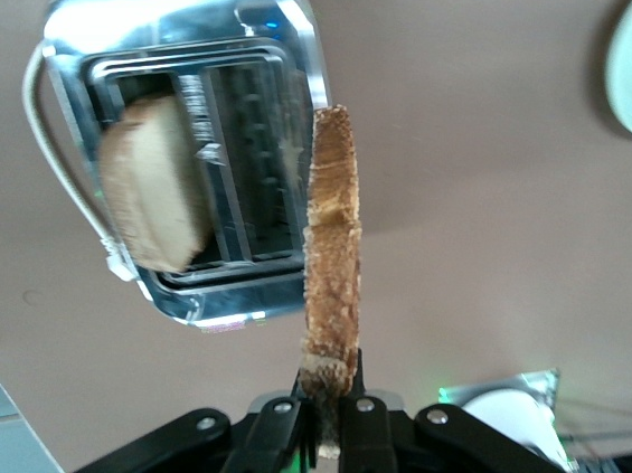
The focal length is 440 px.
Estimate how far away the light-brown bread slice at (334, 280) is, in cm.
12.8
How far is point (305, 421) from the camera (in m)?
0.119
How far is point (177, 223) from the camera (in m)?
0.273
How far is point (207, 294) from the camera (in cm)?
31.8
